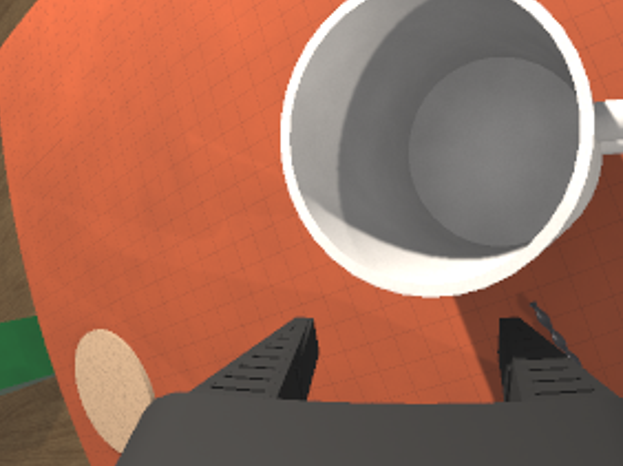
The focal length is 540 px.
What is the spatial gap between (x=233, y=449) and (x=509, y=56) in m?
0.163

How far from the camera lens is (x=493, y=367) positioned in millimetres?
199

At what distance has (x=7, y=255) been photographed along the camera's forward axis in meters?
1.793

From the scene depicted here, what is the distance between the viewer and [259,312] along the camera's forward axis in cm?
25.9

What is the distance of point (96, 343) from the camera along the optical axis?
1.087 feet

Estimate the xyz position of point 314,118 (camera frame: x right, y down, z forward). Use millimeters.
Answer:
(0, -32, 147)

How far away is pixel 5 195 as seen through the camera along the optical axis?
5.820 ft

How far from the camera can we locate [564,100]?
0.567 feet

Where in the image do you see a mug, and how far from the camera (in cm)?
(453, 131), 19.6 cm

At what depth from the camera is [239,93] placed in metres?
0.256

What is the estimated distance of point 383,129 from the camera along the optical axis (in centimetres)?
18.4

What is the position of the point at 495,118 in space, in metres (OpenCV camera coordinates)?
(0.068, -0.043, 0.187)

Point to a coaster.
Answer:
[111,385]
